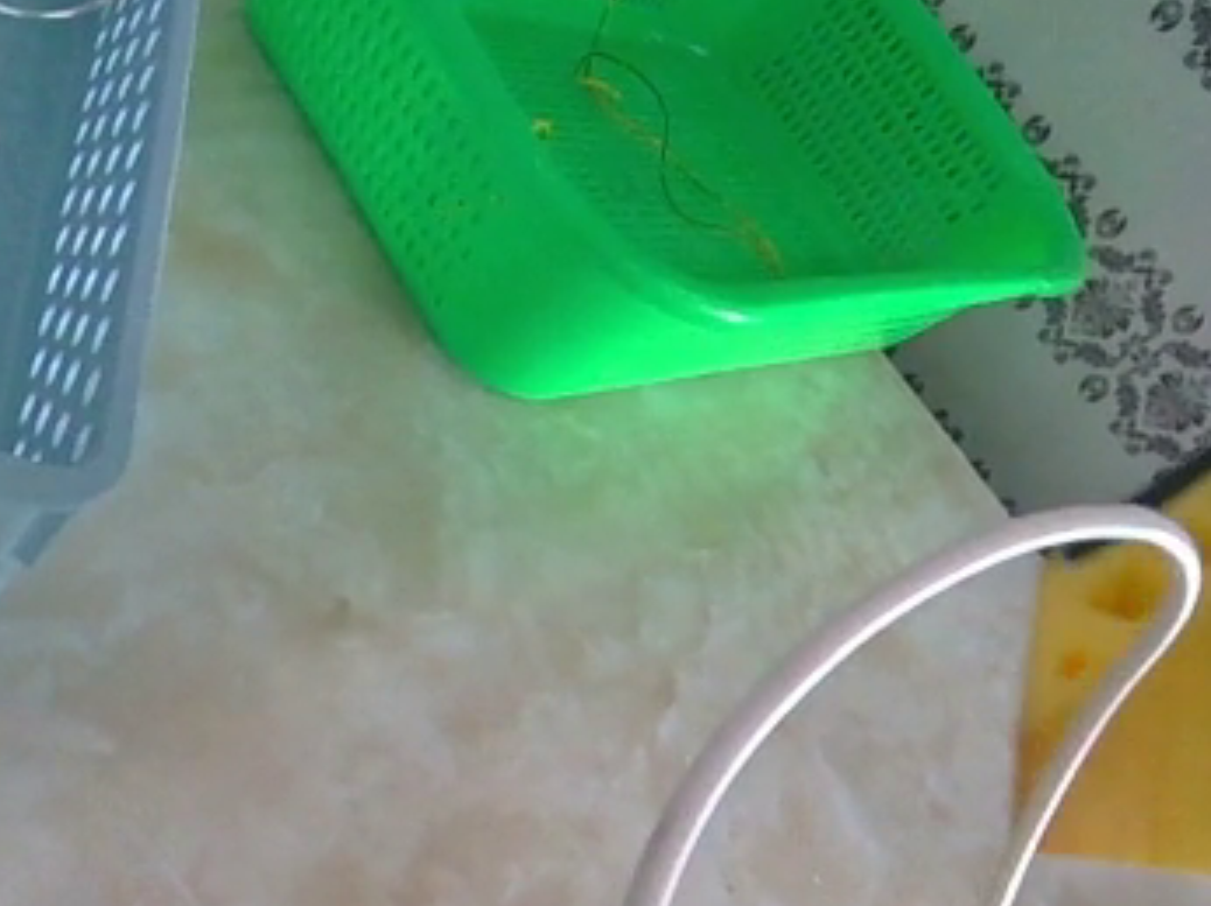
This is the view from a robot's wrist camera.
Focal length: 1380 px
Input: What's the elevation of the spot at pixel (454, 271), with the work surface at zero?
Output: Roughly 3.3 centimeters
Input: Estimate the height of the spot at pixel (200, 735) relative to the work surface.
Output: Roughly 0.0 centimeters
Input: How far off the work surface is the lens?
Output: Roughly 28.8 centimeters
